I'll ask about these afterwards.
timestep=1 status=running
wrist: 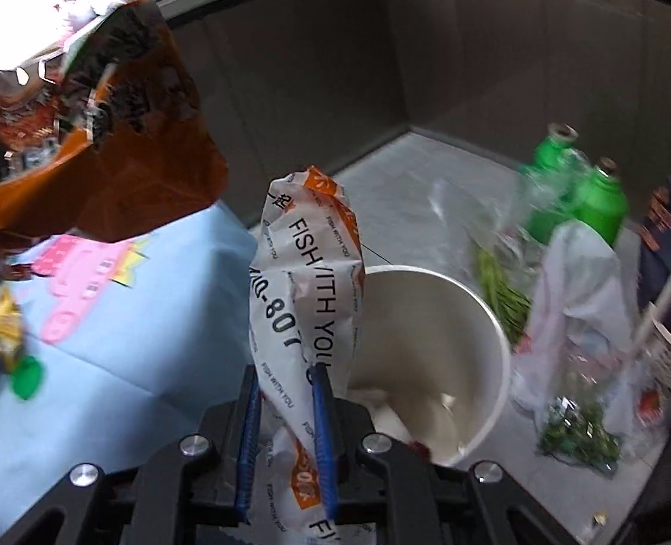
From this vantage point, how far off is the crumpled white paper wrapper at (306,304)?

122 mm

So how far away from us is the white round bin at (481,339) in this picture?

295 mm

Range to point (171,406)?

178 mm

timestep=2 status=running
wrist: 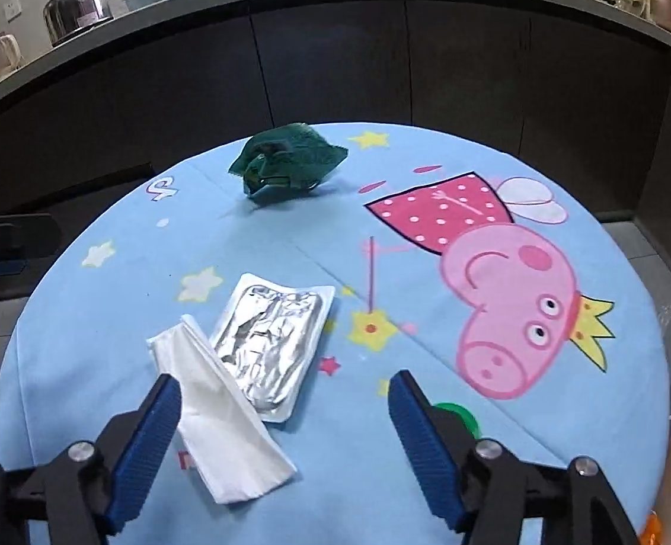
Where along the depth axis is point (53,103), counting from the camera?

648 mm

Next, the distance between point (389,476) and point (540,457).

83 mm

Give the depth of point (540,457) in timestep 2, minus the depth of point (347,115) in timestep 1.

-1083 mm

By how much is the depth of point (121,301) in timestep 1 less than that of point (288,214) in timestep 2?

78 mm

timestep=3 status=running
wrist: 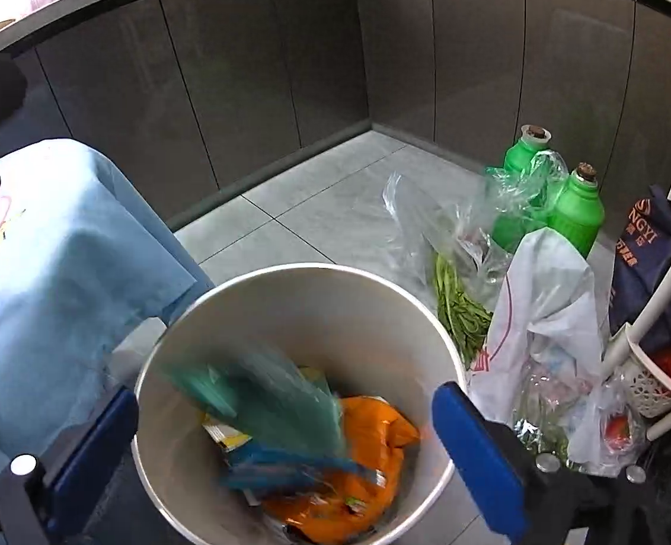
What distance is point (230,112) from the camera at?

976 mm

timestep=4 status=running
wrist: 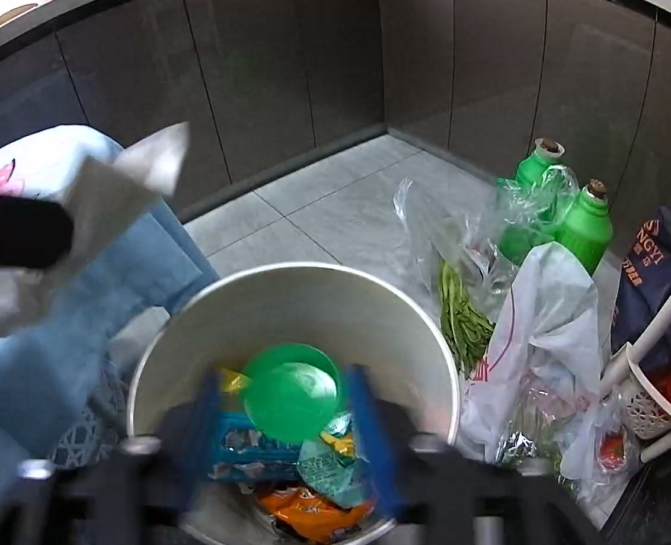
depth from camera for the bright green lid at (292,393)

122 mm

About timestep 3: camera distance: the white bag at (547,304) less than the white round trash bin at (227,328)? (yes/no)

no

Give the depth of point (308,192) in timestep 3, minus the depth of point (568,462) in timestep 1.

578 mm

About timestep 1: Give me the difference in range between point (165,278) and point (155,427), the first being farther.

76 mm

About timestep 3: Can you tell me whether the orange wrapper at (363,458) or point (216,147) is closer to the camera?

the orange wrapper at (363,458)

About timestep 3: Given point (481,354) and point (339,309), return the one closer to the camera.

point (339,309)

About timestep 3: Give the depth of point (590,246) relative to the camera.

579 mm

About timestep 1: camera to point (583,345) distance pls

645 mm

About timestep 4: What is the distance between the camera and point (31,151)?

274 mm

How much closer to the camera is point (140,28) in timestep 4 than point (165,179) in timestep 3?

290 mm

